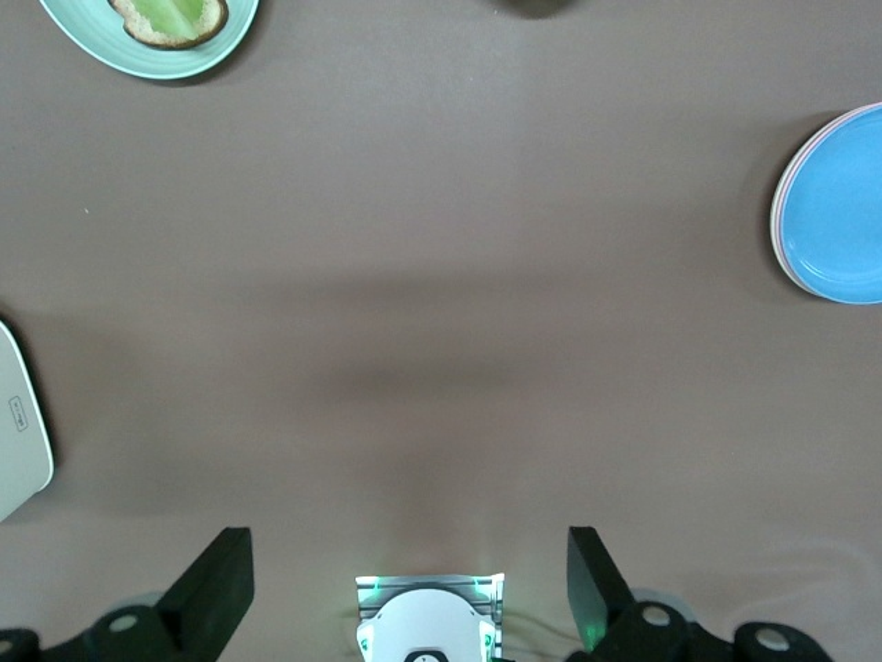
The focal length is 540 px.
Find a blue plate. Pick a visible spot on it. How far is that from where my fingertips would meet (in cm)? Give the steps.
Where the fingertips would meet: at (411, 539), depth ≈ 16.4 cm
Blue plate: at (828, 199), depth ≈ 55.9 cm
Ahead = object depth − fingertip depth = 55.9 − 16.4 = 39.5 cm
Right of the fingertips ≈ 41.6 cm
Down from the fingertips ≈ -20.8 cm
Straight-line distance = √(ahead² + right² + down²) = √(39.5² + 41.6² + (-20.8)²) = 61.0 cm
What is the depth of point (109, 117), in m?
0.51
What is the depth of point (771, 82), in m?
0.52
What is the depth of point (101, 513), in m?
0.65
